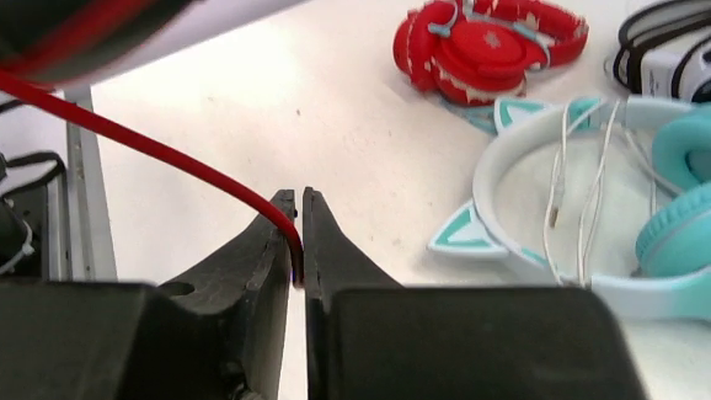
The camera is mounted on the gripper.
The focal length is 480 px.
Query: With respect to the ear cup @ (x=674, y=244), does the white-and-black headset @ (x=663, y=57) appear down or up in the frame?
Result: up
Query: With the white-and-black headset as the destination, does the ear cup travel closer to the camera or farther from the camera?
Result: farther
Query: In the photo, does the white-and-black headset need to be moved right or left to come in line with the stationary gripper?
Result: left
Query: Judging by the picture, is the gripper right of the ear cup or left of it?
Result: left
